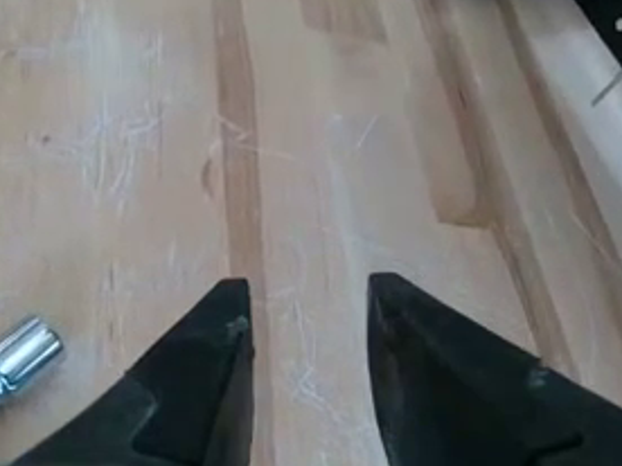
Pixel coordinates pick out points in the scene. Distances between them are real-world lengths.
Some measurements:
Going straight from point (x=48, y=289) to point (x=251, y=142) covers 10.2 centimetres.
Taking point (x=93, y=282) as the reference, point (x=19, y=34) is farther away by 4.2 centimetres.
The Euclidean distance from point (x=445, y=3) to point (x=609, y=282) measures 16.7 centimetres.
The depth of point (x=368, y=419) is 24.0 centimetres.
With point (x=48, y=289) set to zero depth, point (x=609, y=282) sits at 10.0 centimetres.
